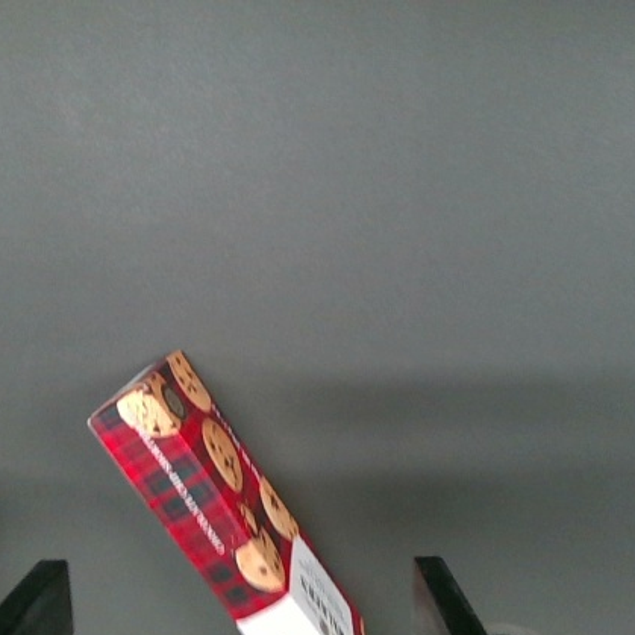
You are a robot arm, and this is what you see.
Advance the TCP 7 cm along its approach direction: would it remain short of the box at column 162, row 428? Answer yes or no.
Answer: yes
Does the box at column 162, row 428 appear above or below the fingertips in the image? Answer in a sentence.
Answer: The box at column 162, row 428 appears above the fingertips in the image.
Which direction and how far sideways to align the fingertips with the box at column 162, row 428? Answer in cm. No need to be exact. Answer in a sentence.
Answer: Laterally, the box at column 162, row 428 lies away from the gripper tips by 5 cm left.
